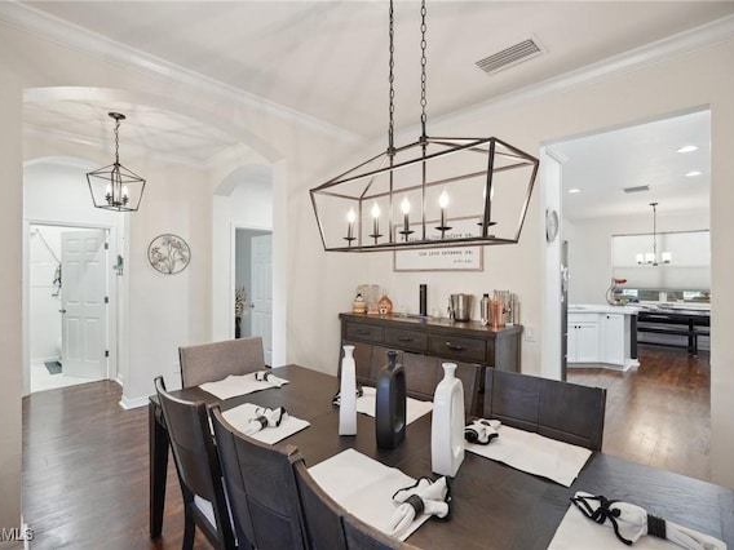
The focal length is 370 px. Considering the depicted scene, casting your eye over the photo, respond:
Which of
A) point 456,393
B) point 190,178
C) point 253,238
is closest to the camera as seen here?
point 456,393

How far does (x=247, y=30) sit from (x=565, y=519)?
101 inches

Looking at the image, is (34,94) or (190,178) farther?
(190,178)

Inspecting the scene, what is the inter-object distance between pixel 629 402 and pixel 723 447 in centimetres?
255

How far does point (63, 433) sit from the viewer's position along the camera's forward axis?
3.29 meters

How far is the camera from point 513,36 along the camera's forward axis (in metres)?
2.17

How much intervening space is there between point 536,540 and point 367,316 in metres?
2.49

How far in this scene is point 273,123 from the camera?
3067 mm

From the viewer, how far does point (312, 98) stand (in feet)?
9.57

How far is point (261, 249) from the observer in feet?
19.0

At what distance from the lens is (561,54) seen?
7.77ft

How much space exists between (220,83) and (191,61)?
0.93ft

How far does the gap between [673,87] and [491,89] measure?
1078mm

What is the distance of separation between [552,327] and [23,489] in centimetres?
408

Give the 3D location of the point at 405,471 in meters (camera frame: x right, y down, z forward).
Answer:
(0.12, 0.65, 1.24)

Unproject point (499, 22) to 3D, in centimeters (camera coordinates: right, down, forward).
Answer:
(71, -136, 204)

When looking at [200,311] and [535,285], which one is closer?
[535,285]

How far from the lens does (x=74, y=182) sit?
445cm

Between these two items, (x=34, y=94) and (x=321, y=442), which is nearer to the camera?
(x=321, y=442)

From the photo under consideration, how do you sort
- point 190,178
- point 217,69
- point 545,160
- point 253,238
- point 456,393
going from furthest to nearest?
point 253,238, point 190,178, point 545,160, point 217,69, point 456,393

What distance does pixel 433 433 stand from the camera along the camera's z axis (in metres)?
1.21

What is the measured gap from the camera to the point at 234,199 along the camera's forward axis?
192 inches

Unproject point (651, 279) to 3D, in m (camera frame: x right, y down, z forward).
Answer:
(6.51, 0.10, 8.74)
